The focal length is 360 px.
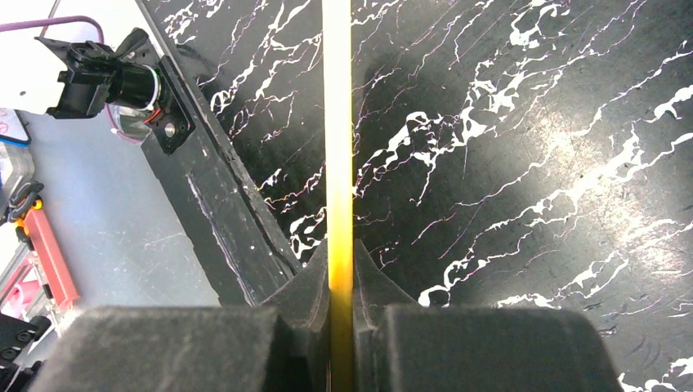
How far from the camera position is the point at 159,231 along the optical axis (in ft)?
1.766

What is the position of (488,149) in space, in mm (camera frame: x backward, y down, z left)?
(-315, -45, -126)

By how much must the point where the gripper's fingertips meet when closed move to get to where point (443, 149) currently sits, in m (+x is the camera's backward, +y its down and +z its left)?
(-0.184, -0.065, -0.098)

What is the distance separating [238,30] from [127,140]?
272 mm

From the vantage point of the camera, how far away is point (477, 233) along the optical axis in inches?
12.74

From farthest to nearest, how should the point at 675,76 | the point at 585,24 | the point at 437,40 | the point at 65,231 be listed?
the point at 65,231 > the point at 437,40 > the point at 585,24 > the point at 675,76

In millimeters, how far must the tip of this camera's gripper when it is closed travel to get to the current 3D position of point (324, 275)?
49

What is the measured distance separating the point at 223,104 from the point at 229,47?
7.2 centimetres

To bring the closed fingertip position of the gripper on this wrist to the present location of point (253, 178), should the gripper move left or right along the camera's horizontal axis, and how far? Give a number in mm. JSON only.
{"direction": "left", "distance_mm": 109}

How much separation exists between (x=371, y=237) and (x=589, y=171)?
0.202 metres

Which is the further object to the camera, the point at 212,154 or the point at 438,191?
the point at 212,154

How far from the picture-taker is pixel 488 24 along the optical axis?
1.013ft

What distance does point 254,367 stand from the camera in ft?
0.107

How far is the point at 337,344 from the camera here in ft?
0.297

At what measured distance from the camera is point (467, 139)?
0.323 m

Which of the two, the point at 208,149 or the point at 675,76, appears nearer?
the point at 675,76

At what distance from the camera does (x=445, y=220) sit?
337mm

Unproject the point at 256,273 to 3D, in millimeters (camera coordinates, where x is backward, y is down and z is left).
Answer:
(-453, 94, 116)

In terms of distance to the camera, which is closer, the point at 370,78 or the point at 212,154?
the point at 370,78

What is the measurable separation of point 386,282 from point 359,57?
1.052 feet

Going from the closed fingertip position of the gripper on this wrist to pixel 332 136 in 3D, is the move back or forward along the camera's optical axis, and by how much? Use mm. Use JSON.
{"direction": "back", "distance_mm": 65}

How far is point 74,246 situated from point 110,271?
122 mm

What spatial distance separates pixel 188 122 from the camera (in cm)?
48.9

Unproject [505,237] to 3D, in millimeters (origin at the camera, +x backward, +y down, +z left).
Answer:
(-313, 33, -140)

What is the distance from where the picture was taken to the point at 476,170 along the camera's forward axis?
32.1 centimetres

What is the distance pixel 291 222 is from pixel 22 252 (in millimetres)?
686

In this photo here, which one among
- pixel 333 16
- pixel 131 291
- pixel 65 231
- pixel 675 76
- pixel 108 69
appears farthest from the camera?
pixel 65 231
